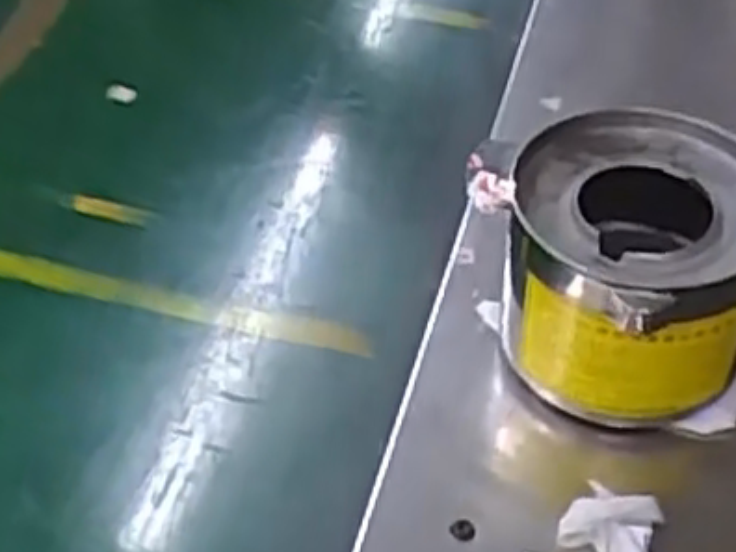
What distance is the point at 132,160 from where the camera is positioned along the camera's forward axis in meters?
0.845

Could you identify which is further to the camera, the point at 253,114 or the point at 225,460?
the point at 253,114

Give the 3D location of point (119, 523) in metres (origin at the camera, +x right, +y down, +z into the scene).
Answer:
(-0.130, 0.130, 0.647)

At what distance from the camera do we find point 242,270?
78.2 cm

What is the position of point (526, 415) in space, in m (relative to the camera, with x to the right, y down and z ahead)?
(0.088, 0.077, 0.668)

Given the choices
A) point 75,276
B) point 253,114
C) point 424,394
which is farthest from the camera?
point 253,114

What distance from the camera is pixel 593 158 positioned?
2.131 feet

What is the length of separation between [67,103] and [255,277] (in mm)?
220

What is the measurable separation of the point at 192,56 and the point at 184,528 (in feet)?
1.333

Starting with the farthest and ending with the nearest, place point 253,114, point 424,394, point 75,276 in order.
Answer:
point 253,114 > point 75,276 > point 424,394

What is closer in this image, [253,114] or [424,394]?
[424,394]

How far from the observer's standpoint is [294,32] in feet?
3.134

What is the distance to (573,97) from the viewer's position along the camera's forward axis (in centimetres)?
107.3

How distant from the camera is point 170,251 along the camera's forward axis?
793mm

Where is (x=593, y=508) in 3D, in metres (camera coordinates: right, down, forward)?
(0.113, 0.116, 0.602)

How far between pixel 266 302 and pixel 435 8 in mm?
341

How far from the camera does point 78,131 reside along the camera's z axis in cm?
86.4

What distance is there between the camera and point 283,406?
2.299 feet

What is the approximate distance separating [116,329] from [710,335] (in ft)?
1.168

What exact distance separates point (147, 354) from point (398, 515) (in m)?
0.206

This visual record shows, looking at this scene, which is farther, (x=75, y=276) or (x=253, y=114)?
(x=253, y=114)

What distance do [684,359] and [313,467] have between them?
0.698ft

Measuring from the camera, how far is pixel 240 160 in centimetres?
84.9
